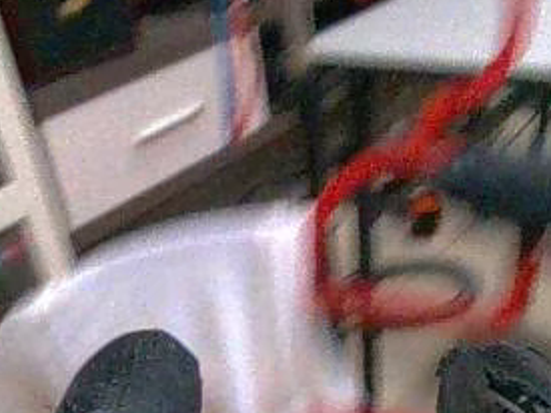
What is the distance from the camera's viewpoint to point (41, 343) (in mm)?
307

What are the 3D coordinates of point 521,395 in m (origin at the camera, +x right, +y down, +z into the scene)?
(0.023, 0.018, 0.077)

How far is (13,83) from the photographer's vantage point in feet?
4.215

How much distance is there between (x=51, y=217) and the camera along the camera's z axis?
137.1cm

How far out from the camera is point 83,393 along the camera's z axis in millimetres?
80

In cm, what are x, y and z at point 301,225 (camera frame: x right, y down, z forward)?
(0.9, 0.7, 27.9)

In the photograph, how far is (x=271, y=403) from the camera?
293 mm

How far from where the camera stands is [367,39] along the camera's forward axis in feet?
3.324

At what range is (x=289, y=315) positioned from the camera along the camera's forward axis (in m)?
0.276

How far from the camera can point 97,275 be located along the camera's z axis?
28.9cm

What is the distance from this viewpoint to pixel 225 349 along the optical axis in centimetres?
28.1

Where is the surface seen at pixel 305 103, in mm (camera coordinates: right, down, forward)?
(29, -102, 851)
